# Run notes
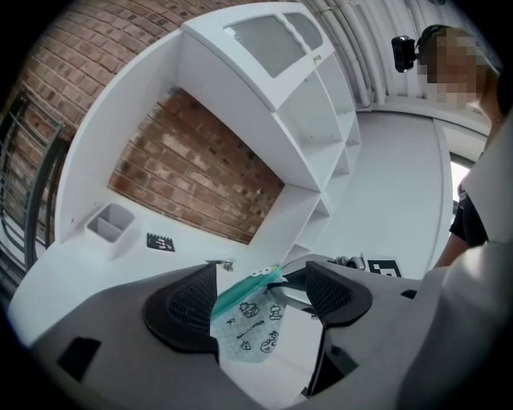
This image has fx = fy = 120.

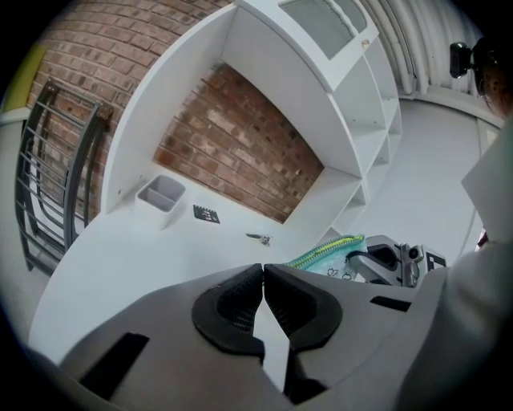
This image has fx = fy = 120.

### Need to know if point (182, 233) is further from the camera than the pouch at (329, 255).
yes

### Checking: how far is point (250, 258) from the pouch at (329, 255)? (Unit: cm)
Roughly 30.1 centimetres.

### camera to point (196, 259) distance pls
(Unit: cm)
It's roughly 25.2 centimetres from the lens.

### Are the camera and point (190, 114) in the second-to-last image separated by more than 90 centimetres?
no

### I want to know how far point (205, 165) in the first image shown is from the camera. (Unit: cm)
Point (205, 165) in the first image shown sits about 49.1 centimetres away.

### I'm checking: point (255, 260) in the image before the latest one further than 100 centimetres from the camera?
no

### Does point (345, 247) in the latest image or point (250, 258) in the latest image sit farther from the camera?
Looks like point (250, 258) in the latest image.

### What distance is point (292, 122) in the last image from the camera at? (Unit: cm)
44.8 centimetres or so.

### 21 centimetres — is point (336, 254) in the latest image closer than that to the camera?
yes

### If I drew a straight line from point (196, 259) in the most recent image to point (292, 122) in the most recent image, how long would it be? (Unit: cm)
Estimated: 59.1 centimetres.

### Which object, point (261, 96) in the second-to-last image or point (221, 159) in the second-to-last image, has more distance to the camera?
My answer is point (221, 159) in the second-to-last image.

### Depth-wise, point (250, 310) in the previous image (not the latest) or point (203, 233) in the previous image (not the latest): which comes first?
Point (250, 310) in the previous image (not the latest).

